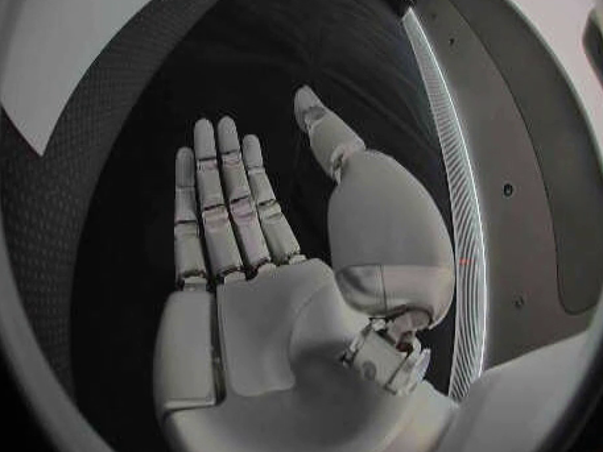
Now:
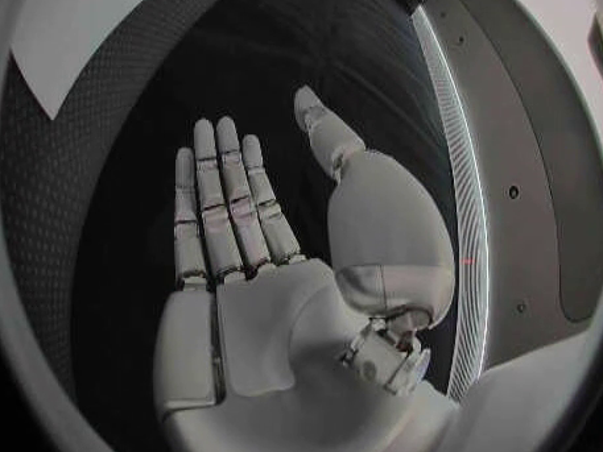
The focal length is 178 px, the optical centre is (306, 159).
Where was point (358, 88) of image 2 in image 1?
[349, 94]
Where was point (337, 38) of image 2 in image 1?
[327, 45]
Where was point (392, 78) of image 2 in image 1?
[383, 82]
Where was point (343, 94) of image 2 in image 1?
[335, 100]
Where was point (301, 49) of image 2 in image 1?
[291, 57]
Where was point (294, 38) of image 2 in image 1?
[285, 46]
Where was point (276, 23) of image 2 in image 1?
[266, 31]
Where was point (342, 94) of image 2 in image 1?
[333, 100]
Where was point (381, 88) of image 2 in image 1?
[373, 93]
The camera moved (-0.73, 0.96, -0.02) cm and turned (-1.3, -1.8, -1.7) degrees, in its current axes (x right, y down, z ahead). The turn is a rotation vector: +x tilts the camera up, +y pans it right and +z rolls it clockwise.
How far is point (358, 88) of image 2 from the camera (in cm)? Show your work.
Match in image 1: (349, 94)
Lens distortion: too large to triangulate
Estimated depth ≈ 81.8 cm
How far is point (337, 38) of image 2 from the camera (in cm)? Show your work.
Match in image 1: (327, 45)
Lens distortion: too large to triangulate
Estimated depth ≈ 85.1 cm
